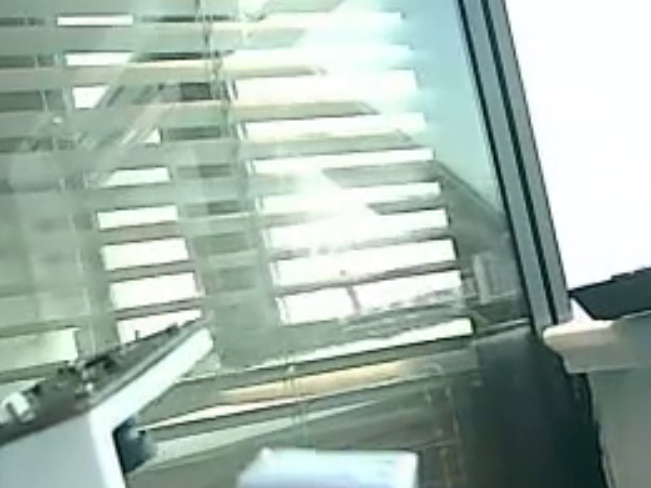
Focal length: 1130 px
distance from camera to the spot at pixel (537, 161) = 75 cm
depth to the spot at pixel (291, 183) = 73 cm
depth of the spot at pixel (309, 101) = 74 cm
